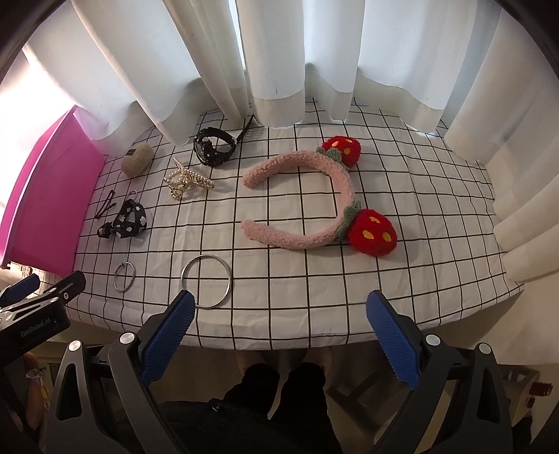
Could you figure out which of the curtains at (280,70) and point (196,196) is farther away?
point (196,196)
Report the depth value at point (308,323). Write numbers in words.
twenty-four centimetres
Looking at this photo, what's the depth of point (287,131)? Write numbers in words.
thirty-five centimetres
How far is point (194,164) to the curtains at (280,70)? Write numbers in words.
twenty-one centimetres
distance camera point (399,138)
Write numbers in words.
thirty-four centimetres
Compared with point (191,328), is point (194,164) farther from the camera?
yep
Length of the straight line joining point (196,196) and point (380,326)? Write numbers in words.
thirty centimetres
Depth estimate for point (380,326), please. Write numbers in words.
nine centimetres
